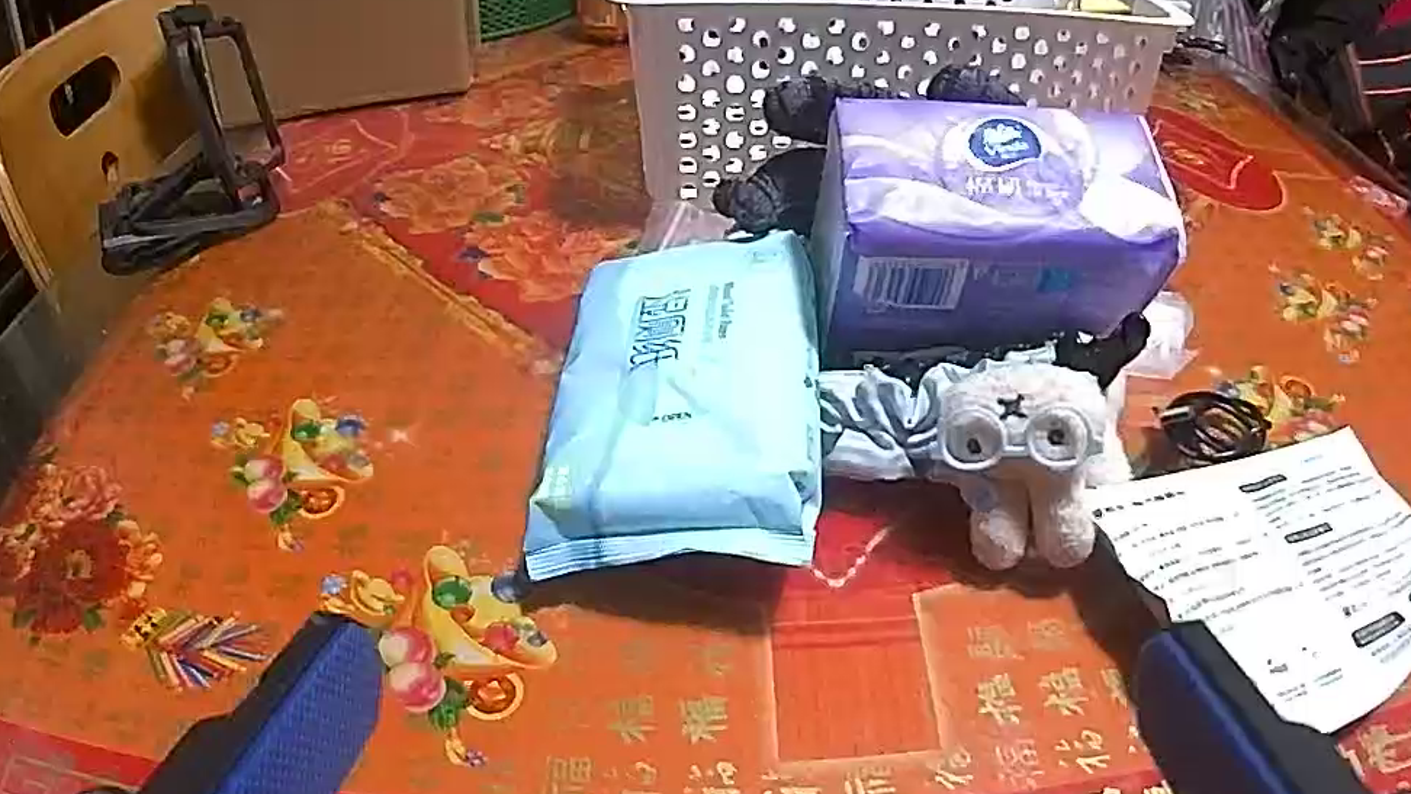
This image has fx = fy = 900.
[request] in this photo, which way does the white printed pouch have to slide to end up at the purple tissue pack at [1000, 222]: right or left?
[reply] Left
[request] To get to the white printed pouch, which way along the depth axis does the white perforated basket at [884, 55] move, closer to the camera or farther from it?
[reply] Closer
[request] Is the light blue wipes pack at [681, 418] narrow enough for the fingers, given they open to 17 centimetres?
[reply] Yes
